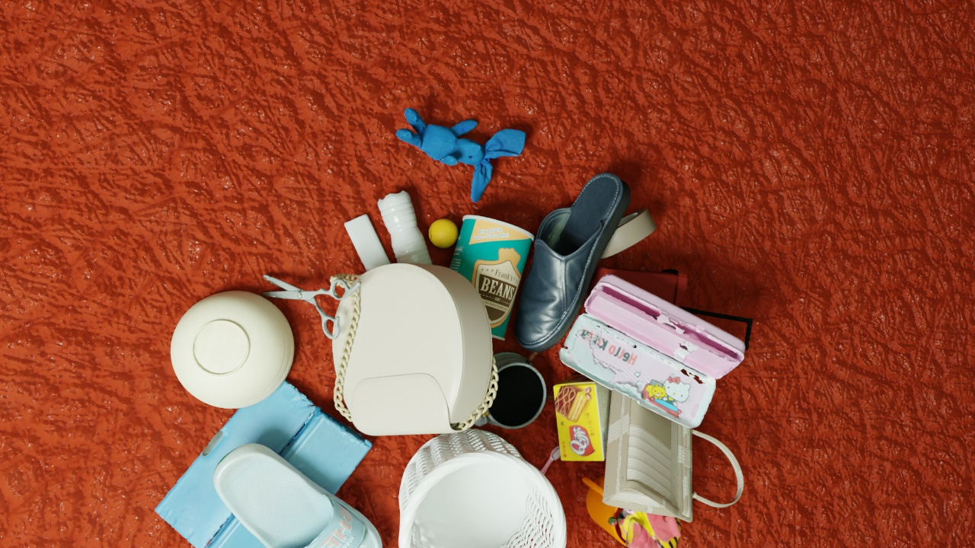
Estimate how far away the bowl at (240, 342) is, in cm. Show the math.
Endpoints: (170, 349), (294, 349)
Actual span ≈ 15.3 cm
Apparent span = 294 − 170 = 124 px
Focal length ≈ 700 px
Depth = focal length × actual span ÷ apparent span = 700 × 15.3 ÷ 124 = 86.4 cm
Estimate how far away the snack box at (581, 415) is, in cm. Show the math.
Endpoints: (578, 379), (578, 461)
Actual span ≈ 11.3 cm
Apparent span = 461 − 379 = 82 px
Depth = focal length × actual span ÷ apparent span = 700 × 11.3 ÷ 82 = 96.5 cm
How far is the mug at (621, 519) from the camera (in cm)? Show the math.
Endpoints: (586, 497), (676, 547)
Actual span ≈ 14.3 cm
Apparent span = √((676 − 586)² + (547 − 497)²) = 103 px
Depth = focal length × actual span ÷ apparent span = 700 × 14.3 ÷ 103 = 97.2 cm
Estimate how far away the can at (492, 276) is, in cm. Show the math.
Endpoints: (524, 229), (492, 336)
Actual span ≈ 15.0 cm
Apparent span = √((524 − 492)² + (336 − 229)²) = 112 px
Depth = focal length × actual span ÷ apparent span = 700 × 15.0 ÷ 112 = 93.8 cm
